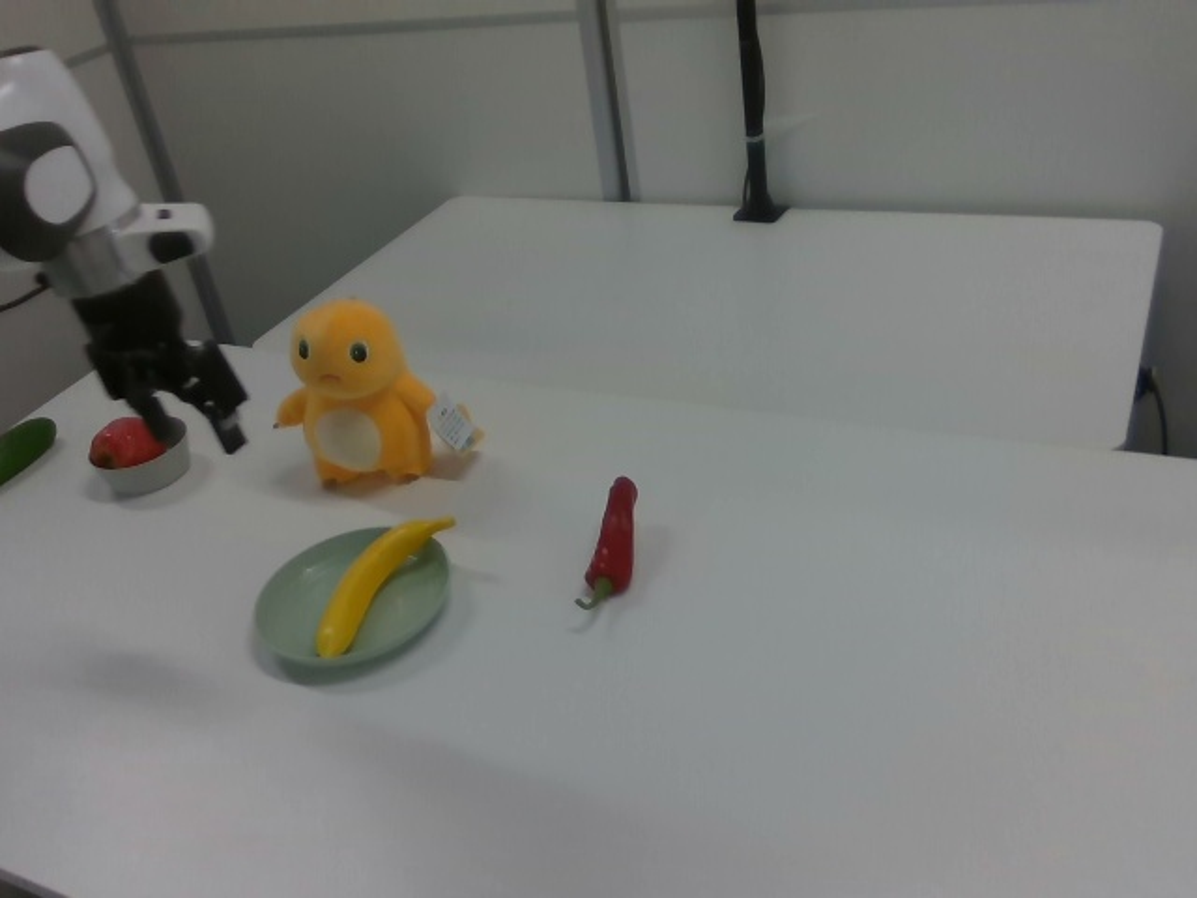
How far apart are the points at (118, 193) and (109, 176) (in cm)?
1.4
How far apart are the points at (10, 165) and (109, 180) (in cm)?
11.5
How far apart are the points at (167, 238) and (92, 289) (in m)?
0.068
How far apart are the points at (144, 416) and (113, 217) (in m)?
0.207
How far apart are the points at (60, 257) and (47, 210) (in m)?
0.093
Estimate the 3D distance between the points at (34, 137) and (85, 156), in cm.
6.0
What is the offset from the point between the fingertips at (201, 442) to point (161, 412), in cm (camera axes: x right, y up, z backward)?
-4.0, 2.7, -1.3
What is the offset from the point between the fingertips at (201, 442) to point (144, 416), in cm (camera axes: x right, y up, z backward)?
-4.9, 2.3, 0.1
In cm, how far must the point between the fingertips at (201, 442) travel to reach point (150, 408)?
5.5
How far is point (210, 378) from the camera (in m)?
0.920
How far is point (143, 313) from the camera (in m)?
0.901
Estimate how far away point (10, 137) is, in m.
0.761
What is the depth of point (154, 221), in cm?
88.0
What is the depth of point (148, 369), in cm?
93.5
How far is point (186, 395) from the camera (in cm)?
93.9
